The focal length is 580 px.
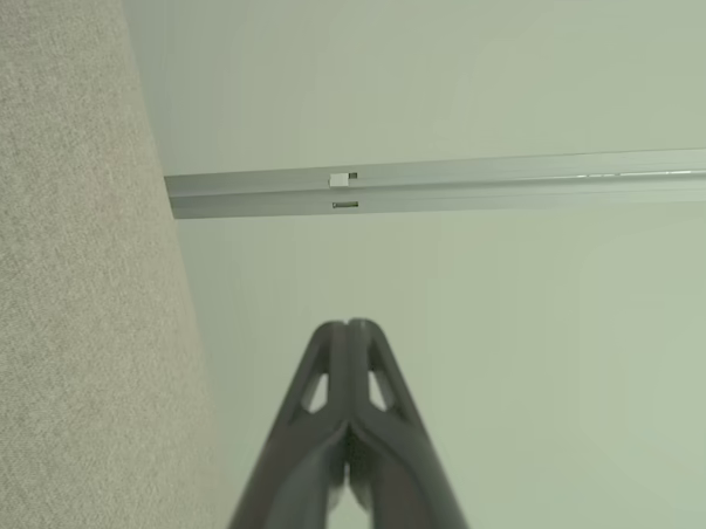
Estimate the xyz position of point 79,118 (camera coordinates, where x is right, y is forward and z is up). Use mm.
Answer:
(-139, 289, 75)

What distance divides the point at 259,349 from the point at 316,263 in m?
0.179

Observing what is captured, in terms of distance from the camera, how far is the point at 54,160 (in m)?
0.261

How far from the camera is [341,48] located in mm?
677

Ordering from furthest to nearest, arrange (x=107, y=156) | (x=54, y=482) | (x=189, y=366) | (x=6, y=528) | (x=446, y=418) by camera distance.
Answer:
1. (x=446, y=418)
2. (x=189, y=366)
3. (x=107, y=156)
4. (x=54, y=482)
5. (x=6, y=528)

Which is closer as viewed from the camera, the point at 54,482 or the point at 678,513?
the point at 54,482

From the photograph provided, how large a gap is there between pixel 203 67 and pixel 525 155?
16.24 inches

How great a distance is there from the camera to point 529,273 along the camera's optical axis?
0.830 m

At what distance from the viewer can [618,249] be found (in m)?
0.808

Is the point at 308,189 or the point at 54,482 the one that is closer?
the point at 54,482

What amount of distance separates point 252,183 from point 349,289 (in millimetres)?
211

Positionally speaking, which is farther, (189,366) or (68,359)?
(189,366)

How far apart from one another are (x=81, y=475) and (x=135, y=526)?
7.0 cm

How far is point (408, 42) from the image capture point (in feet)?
2.214

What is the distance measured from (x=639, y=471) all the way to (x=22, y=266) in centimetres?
110.0

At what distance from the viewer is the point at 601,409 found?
95.4 centimetres

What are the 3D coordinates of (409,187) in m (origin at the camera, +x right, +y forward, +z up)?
(0.077, 0.764, 0.103)

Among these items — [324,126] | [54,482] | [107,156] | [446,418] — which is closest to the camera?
[54,482]

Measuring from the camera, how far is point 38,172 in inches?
9.70

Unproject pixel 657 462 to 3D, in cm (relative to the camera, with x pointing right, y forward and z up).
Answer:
(55.3, 101.5, -35.7)

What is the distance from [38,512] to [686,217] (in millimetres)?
819

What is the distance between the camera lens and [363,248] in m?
0.815

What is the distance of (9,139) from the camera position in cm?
22.8
